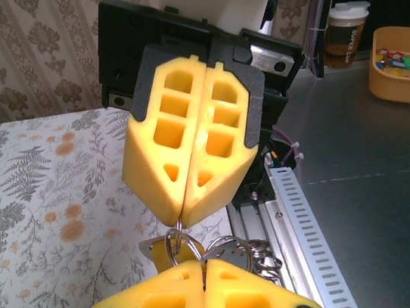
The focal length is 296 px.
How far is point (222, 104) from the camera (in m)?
0.12
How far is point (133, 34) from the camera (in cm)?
13.5
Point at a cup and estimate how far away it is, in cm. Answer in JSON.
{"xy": [346, 31], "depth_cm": 68.2}
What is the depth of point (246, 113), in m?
0.12
